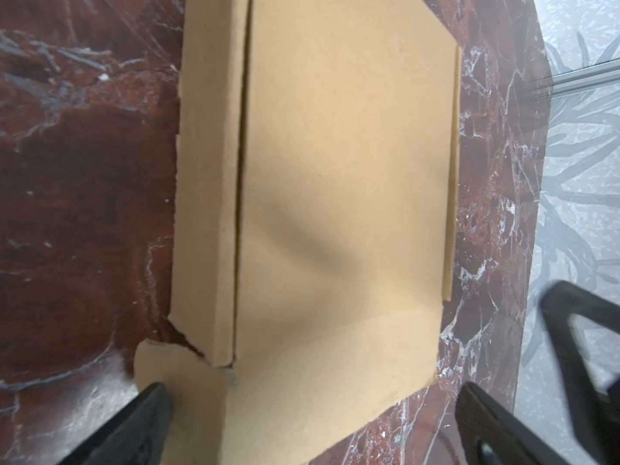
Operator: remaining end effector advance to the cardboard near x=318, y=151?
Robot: The forward distance from the fingertips along the tool axis to the cardboard near x=318, y=151 is 5 centimetres.
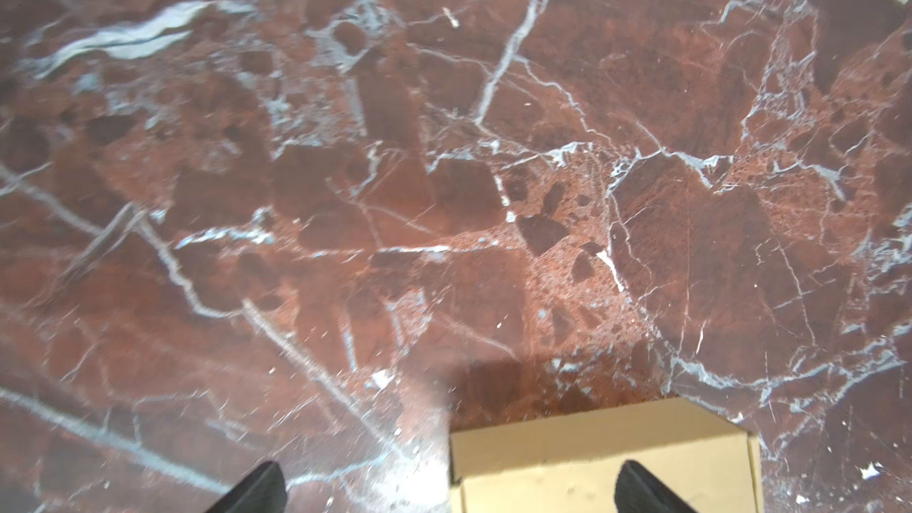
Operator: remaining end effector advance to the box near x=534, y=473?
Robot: The forward distance from the fingertips along the tool axis to the box near x=534, y=473 is 5 centimetres.
